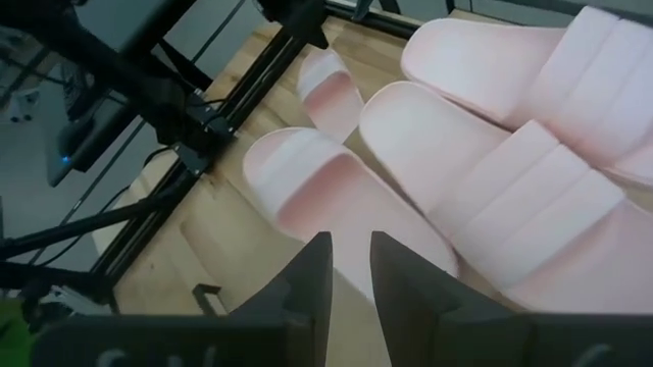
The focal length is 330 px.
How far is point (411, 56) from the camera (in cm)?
31.6
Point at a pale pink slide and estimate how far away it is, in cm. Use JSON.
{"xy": [543, 224], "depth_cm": 19.7}
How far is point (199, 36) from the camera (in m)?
2.609
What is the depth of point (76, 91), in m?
0.928
